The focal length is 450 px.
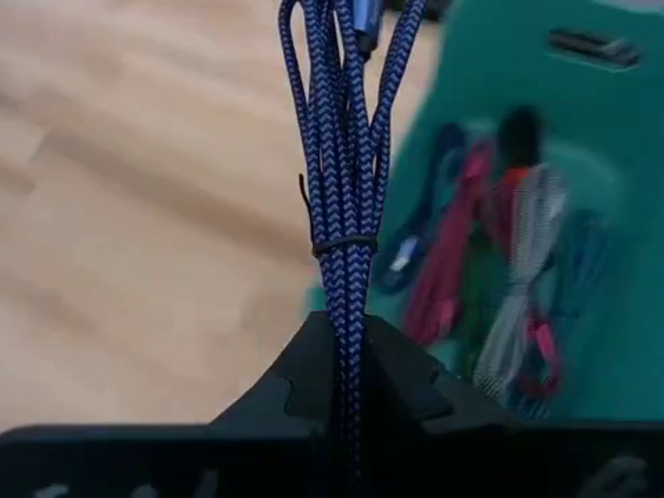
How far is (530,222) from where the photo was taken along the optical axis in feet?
1.08

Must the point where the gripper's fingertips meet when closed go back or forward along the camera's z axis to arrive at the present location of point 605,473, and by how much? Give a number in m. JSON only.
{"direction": "back", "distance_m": 0.072}

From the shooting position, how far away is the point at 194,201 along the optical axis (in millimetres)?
391

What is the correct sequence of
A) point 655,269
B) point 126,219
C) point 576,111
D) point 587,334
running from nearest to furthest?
point 655,269 → point 587,334 → point 576,111 → point 126,219

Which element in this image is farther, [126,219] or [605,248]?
[126,219]

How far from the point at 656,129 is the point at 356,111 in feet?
0.94

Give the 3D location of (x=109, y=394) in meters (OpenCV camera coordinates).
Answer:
(-0.175, 0.115, 0.340)

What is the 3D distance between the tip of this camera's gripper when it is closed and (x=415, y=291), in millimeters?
229

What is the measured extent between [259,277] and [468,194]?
0.578ft

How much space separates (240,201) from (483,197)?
0.20 metres

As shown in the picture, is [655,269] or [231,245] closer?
[655,269]

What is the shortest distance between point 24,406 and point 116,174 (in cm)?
21.1

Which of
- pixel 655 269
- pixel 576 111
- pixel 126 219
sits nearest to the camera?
pixel 655 269

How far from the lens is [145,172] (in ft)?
1.32

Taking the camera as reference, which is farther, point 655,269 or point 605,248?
point 605,248

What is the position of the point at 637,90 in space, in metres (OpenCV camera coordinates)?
(0.198, -0.103, 0.304)

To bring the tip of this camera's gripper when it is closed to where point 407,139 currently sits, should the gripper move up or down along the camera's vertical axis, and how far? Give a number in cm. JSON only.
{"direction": "up", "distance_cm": 9.6}

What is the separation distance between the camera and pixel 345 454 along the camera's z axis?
3.39 inches

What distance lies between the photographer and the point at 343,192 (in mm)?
107

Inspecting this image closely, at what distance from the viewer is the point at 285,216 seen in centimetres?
38.0

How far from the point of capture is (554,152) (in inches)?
14.60

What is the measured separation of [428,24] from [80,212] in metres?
0.37

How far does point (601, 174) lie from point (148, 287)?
1.228 feet

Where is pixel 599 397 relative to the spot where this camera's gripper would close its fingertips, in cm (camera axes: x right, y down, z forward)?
(15.6, 7.0, 16.7)

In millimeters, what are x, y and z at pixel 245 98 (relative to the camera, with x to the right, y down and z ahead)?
(-83, -143, 423)

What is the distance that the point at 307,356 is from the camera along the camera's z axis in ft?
0.26

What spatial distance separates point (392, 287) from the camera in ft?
1.10
